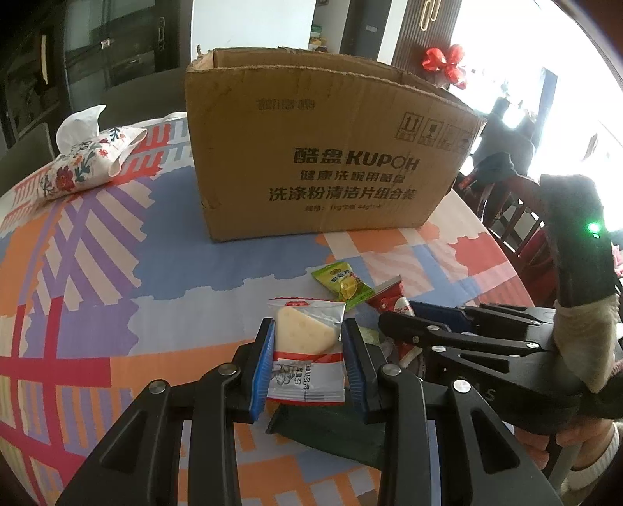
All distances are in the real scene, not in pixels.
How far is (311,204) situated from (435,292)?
14.3cm

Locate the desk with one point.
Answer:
(97, 272)

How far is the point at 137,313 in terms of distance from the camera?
0.156 m

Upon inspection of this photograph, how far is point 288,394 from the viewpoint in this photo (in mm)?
98

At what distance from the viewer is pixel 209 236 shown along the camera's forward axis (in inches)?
8.28

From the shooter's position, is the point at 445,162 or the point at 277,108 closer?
the point at 277,108

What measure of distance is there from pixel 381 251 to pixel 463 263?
10.9 cm

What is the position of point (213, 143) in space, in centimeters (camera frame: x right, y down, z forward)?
(-5.8, -7.4, 12.4)

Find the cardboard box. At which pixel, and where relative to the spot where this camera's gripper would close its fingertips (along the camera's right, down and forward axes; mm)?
[322,155], offset (10, -109, 21)

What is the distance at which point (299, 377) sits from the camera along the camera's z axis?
0.102 meters

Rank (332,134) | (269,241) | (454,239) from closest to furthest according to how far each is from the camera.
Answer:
(332,134), (269,241), (454,239)

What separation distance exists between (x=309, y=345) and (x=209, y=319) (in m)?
0.091

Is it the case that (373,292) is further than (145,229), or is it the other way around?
(145,229)

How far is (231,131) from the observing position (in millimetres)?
121

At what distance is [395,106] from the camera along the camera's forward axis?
0.405 feet

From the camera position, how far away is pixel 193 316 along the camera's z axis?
0.164 m

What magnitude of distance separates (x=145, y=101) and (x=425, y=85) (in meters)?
0.596

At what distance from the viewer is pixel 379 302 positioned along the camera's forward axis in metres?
0.182

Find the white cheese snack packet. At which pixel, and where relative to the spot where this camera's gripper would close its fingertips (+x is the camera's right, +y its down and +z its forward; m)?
(306,352), offset (-0.001, 0.008, -0.020)

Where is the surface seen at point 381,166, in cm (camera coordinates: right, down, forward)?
(5.7, -7.6, 16.8)
